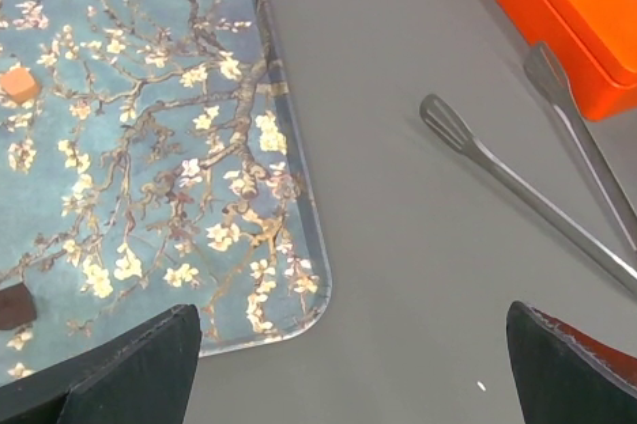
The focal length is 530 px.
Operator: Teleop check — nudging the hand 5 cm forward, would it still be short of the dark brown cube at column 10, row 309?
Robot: Yes.
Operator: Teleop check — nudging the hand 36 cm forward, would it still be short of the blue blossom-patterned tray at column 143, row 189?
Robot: No.
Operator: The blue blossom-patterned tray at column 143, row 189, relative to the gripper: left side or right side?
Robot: Left.
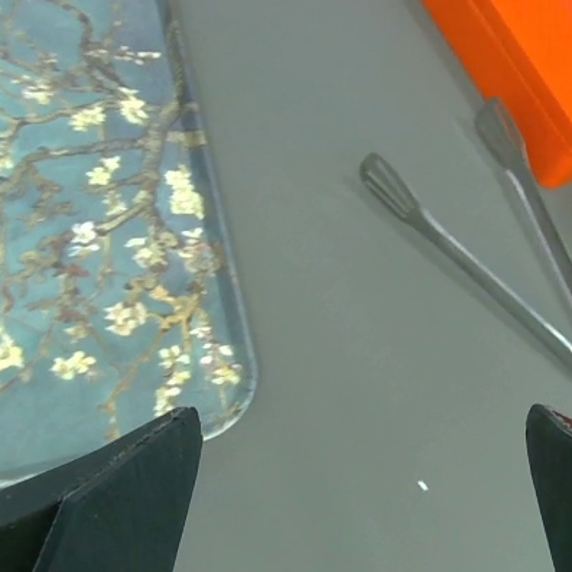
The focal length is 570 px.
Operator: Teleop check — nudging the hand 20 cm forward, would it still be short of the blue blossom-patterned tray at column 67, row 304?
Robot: No.
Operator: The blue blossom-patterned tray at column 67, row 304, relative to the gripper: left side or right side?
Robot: Left.
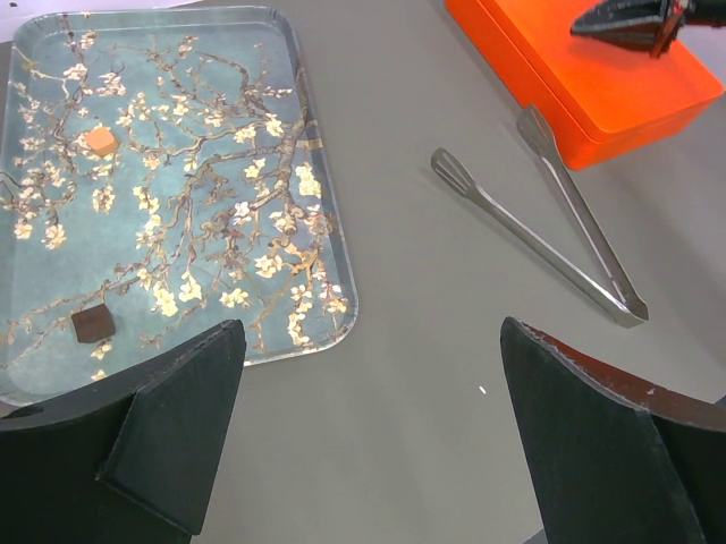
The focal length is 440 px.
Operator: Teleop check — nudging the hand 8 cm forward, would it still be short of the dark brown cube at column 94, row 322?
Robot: Yes.
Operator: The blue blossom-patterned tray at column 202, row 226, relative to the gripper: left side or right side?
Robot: Left.
